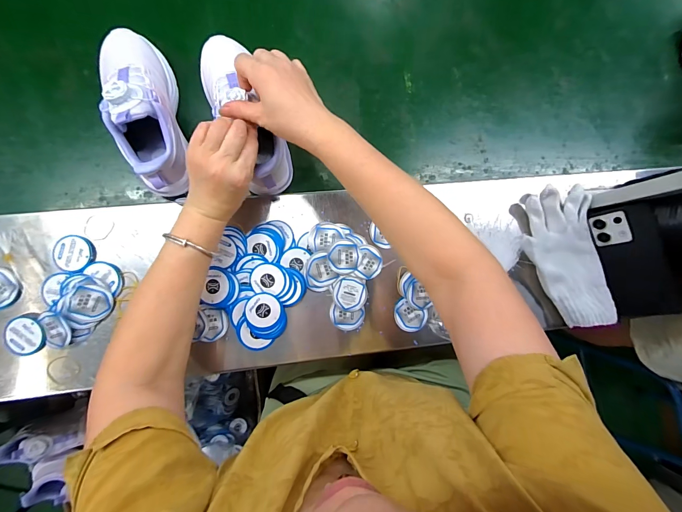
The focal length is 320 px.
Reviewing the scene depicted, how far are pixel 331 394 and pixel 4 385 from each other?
40.4 centimetres

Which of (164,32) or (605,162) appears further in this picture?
(605,162)

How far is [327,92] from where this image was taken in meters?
0.50

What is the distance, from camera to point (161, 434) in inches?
10.90

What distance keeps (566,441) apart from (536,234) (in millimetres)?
356

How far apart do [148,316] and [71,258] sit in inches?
7.12

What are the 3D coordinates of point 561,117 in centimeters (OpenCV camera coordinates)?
(36.8, -23.1, 53.9)

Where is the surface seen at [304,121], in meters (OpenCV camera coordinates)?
(-0.037, -0.136, 0.329)

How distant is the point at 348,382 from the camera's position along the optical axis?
1.363 feet

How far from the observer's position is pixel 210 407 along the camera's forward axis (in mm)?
786

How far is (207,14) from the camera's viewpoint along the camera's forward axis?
48.0 centimetres

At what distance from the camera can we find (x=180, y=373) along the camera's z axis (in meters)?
0.35

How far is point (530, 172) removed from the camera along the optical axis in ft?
1.73

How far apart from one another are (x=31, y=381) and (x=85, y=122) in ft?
1.13

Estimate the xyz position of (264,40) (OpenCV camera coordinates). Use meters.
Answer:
(-0.115, -0.323, 0.484)

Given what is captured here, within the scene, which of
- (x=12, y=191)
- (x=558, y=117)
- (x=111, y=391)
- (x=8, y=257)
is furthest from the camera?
(x=558, y=117)

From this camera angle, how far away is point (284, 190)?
47.5 centimetres

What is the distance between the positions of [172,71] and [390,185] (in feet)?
1.23

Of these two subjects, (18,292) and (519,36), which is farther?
(519,36)

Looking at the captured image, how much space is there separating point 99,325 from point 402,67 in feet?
1.87

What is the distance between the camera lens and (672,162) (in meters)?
0.57

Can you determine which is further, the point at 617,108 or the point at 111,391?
the point at 617,108

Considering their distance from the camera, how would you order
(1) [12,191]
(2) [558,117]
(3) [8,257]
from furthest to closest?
(2) [558,117]
(1) [12,191]
(3) [8,257]
